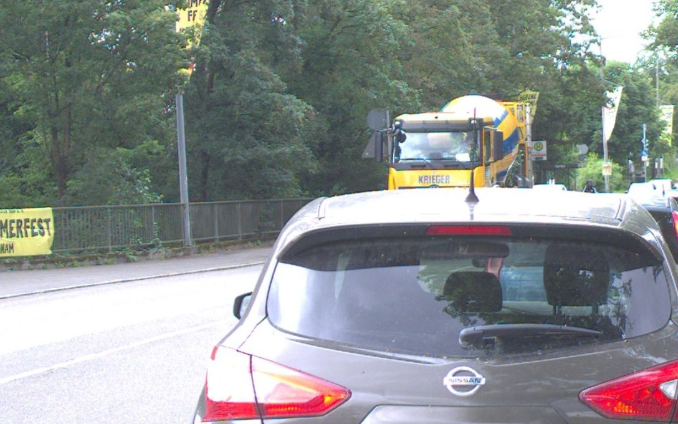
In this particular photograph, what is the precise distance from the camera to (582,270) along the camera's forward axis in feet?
20.6

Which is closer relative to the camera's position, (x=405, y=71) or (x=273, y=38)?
(x=273, y=38)

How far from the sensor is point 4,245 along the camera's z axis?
4137 centimetres

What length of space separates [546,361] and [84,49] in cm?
4035

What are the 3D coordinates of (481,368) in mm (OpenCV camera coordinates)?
(406, 444, 6093)

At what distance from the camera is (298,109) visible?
54492mm

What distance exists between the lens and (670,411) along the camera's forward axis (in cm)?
609

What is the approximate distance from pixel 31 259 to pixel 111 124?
5319 millimetres

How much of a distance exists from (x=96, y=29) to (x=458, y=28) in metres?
27.1

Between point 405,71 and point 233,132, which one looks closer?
point 233,132

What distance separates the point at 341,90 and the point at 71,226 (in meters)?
19.3

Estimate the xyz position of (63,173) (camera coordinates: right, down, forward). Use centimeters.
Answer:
(-614, -87, 4783)

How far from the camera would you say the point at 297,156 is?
2176 inches

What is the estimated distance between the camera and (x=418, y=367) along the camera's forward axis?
20.0ft

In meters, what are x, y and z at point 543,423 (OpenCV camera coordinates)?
(0.57, 0.59, 5.97)

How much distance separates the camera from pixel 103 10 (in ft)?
149

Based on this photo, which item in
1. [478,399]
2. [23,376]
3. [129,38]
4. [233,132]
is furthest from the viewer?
[233,132]

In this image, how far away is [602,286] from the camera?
20.7 feet

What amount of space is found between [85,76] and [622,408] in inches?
1588

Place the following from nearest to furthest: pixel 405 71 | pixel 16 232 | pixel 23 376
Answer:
pixel 23 376, pixel 16 232, pixel 405 71

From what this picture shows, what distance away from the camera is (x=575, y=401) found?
6.06 metres

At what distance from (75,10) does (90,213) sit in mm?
4419

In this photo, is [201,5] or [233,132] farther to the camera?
[233,132]
